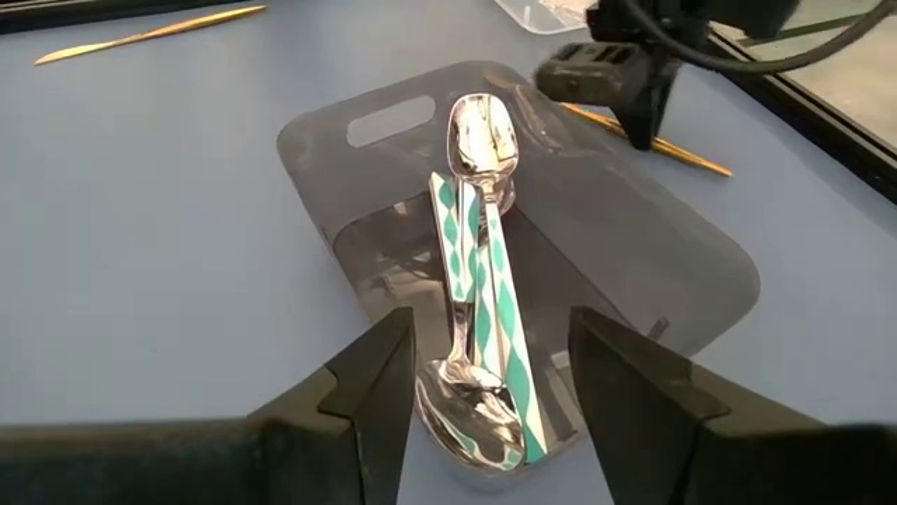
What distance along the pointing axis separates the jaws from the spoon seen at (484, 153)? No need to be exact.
16 cm.
